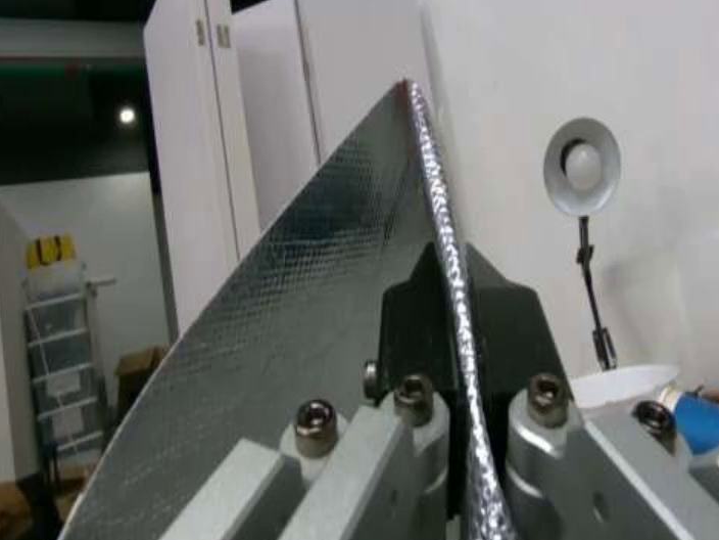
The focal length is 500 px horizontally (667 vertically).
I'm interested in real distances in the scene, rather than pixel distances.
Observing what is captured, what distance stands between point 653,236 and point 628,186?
0.313 ft

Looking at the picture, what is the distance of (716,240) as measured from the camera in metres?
0.783

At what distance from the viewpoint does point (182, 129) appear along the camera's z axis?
133.3 centimetres

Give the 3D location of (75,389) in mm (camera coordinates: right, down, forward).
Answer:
(-2106, 665, 3946)

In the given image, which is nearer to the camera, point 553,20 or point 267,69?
point 553,20

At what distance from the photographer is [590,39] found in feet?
3.408

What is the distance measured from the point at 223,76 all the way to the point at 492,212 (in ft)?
2.532

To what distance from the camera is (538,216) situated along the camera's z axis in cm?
124.4

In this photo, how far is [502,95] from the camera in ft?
4.348

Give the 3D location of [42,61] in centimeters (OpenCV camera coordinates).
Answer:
(-263.7, -131.0, 439.5)

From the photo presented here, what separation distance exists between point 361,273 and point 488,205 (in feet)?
4.295

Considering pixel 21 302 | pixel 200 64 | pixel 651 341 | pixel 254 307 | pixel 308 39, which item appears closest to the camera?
pixel 254 307

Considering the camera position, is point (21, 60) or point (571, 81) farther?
point (21, 60)

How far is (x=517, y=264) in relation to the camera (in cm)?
133.9

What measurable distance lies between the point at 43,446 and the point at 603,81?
4121 mm

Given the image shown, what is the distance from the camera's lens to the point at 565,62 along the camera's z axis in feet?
3.654

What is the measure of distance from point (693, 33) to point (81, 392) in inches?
166.71

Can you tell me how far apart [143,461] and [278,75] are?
1378mm

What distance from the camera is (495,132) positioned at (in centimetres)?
136.8

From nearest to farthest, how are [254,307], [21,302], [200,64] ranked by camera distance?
[254,307] → [200,64] → [21,302]

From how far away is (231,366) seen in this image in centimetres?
18.6

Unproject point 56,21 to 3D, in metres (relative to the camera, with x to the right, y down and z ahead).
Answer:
(-2.575, -1.595, 4.475)

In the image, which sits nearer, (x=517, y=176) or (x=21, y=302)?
(x=517, y=176)
